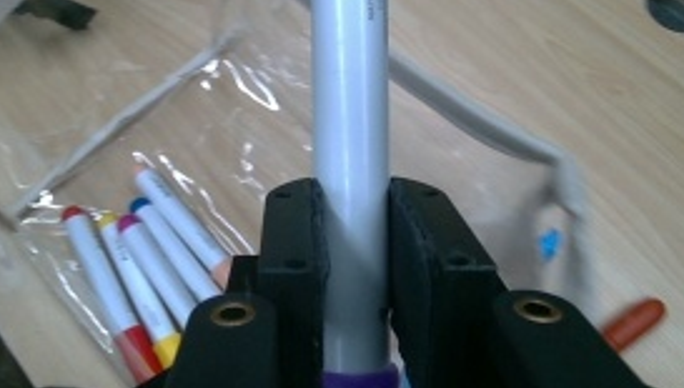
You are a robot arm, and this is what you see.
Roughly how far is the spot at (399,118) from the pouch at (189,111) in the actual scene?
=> 14.7 cm
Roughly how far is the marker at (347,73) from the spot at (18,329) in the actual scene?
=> 29.8 cm
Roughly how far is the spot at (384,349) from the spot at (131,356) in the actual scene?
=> 23.7 cm
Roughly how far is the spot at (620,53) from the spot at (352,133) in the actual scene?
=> 36.8 cm
